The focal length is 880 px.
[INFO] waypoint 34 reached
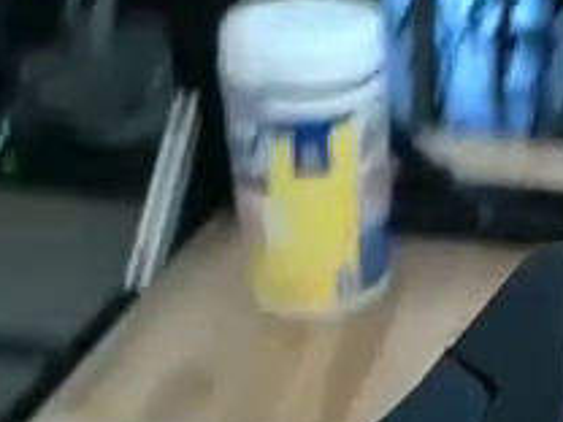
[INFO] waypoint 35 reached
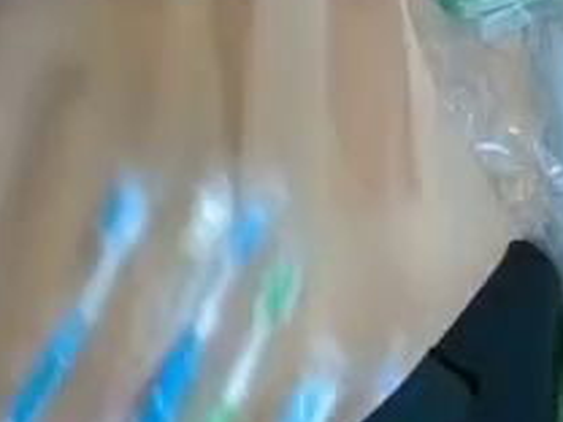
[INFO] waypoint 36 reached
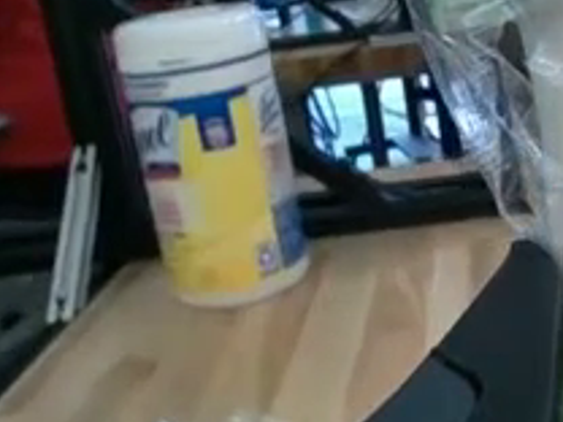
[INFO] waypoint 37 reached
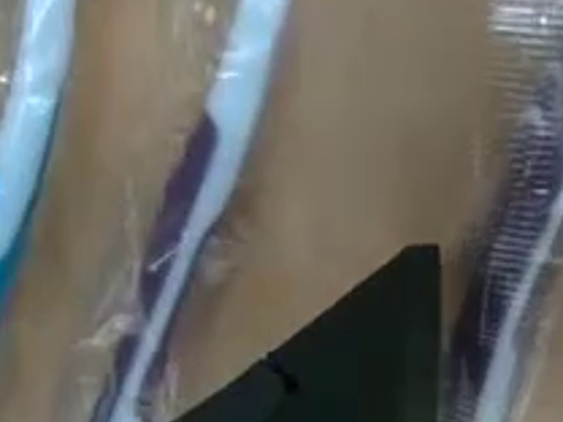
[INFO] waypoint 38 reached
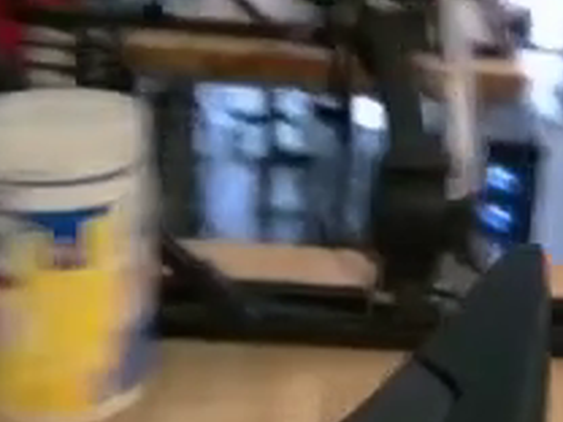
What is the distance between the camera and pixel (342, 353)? 0.732 m
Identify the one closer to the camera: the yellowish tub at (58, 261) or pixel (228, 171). the yellowish tub at (58, 261)
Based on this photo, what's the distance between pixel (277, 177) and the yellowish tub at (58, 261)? 2.368 m
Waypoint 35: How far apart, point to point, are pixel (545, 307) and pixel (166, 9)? 0.483 m
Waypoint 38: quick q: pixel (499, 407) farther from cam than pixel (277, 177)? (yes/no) no
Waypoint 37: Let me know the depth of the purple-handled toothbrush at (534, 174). 0.108 m
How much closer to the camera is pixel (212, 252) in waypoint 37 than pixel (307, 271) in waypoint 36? 0.589 m
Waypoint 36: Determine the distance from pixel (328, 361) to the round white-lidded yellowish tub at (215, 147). 0.171 m
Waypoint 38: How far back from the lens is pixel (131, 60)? 1.735 m
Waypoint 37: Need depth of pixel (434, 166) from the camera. 0.114 m
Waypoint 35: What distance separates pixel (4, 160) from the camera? 0.502 m
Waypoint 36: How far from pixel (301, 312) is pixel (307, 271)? 0.071 m
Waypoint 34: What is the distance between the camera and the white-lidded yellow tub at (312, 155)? 0.579 m
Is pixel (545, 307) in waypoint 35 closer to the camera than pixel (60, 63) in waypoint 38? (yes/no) yes
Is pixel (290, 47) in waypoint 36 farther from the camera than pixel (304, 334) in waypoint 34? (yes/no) yes
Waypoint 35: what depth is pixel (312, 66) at 0.476 m
